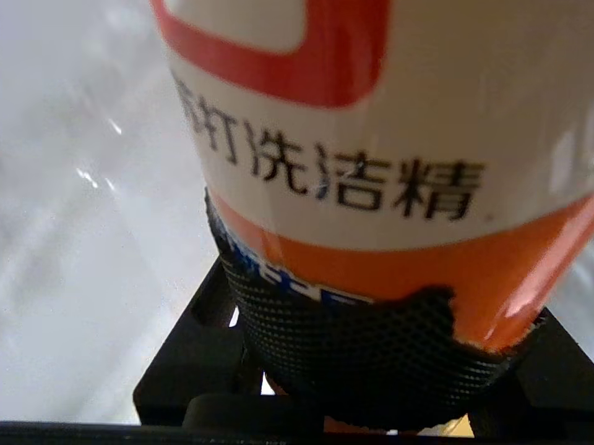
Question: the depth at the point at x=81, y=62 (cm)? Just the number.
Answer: 36.2

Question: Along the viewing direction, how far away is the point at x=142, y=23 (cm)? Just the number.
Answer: 37.0

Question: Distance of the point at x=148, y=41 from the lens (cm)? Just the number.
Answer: 37.7

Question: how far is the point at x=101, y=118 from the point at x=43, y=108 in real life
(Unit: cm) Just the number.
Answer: 4.7

